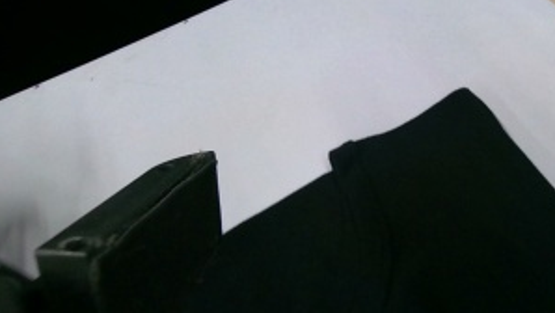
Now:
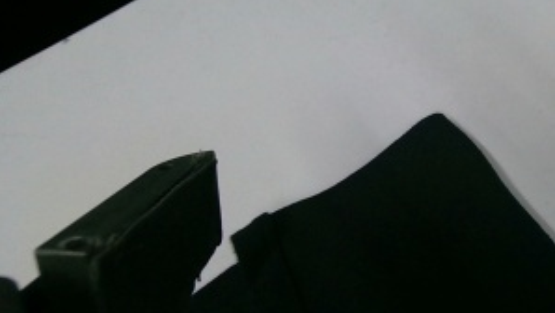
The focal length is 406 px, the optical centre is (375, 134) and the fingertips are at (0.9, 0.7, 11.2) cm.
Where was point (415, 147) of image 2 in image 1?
[449, 110]
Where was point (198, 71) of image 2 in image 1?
[291, 51]
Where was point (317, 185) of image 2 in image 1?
[379, 127]
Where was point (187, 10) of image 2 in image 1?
[280, 7]
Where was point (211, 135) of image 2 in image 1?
[304, 94]
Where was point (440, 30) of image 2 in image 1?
[467, 36]
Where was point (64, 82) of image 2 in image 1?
[188, 51]
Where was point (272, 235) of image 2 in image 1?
[357, 156]
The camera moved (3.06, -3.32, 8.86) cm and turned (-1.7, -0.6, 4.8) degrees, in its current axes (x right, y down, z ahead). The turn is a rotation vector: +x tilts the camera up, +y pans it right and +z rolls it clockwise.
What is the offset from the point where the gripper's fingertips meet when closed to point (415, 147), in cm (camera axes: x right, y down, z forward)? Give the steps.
In image 1: (449, 110)
Lens distortion: small
Without the rotation = (449, 110) rotated by (1.7, 0.6, -4.8) degrees = (451, 92)
Shift in y = 92 - 147 = -55 px
Pixels from centre = 92 - 134 = -42 px
Depth = (focal length * move down - pixels from centre * move ahead) / shift = (406 * (-3.32) - (-42) * 8.86) / (-55) = (-1347.92 - (-372.12)) / (-55) = -975.8 / (-55) = 17.7 cm
Right of the camera = (x - centre x) * depth / focal length = (415 - 375) * 17.7 / 406 = 1.7 cm
Down from the camera = (y - centre y) * depth / focal length = (147 - 134) * 17.7 / 406 = 0.6 cm
Offset = (right, down, depth) - fingertips = (1.7, 0.6, 17.7) - (0.9, 0.7, 11.2) = (0.8, -0.1, 6.5) cm
Between the fingers? no
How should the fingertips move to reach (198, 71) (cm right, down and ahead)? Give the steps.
In image 1: (291, 51)
Lens distortion: small
Without the rotation = (291, 51) rotated by (1.7, 0.6, -4.8) degrees = (288, 46)
Shift in x = 288 - 198 = 90 px
Pixels from centre = 288 - 375 = -87 px
Depth = (focal length * move right - pixels from centre * move ahead) / shift = (406 * 3.06 - (-87) * 8.86) / 90 = (1242.36 - (-770.82)) / 90 = 2013.18 / 90 = 22.4 cm
Right of the camera = (x - centre x) * depth / focal length = (198 - 375) * 22.4 / 406 = -9.8 cm
Down from the camera = (y - centre y) * depth / focal length = (71 - 134) * 22.4 / 406 = -3.5 cm
Offset = (right, down, depth) - fingertips = (-9.8, -3.5, 22.4) - (0.9, 0.7, 11.2) = (-10.7, -4.2, 11.2) cm
Between the fingers? no
